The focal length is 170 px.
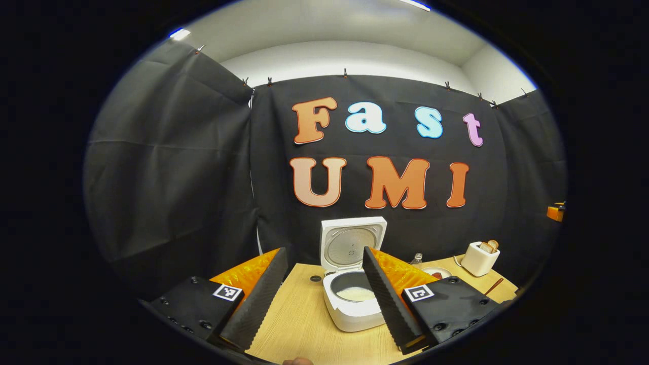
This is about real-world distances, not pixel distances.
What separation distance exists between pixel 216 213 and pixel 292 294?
1.851 feet

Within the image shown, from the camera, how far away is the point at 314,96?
0.89 m

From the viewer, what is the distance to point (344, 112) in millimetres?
861

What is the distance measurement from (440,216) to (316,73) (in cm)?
134.0

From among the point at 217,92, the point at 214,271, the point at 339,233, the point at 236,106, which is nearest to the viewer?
the point at 339,233

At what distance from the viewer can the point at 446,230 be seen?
0.77m

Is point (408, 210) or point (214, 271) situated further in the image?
point (408, 210)

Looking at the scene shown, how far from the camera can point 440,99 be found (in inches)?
29.08

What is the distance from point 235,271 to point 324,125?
919mm

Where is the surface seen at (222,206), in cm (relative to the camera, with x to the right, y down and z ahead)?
(-53.0, 12.6, 72.1)

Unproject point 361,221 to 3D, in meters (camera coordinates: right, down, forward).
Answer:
(0.120, 0.138, 0.511)

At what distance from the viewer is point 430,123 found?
76.6 cm

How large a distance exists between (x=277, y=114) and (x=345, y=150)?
0.53 meters

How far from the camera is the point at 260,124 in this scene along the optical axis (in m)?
0.96

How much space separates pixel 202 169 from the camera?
0.59 metres

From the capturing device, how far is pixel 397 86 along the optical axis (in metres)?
0.79

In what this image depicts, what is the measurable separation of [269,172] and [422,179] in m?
0.91

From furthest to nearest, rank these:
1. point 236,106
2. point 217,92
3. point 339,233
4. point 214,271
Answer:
point 236,106 > point 217,92 > point 214,271 > point 339,233

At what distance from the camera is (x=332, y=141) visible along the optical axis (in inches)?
34.58

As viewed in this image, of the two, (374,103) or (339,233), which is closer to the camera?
(339,233)

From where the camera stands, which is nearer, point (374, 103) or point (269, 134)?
point (374, 103)

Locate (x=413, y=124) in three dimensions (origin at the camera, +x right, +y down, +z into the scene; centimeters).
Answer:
(52.0, -39.8, 78.8)

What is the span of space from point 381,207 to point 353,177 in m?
0.24
